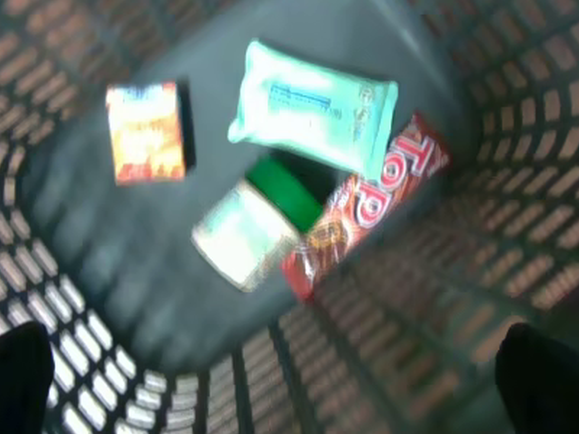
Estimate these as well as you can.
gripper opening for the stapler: No stapler in view.
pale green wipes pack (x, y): column 311, row 101
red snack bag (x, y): column 369, row 204
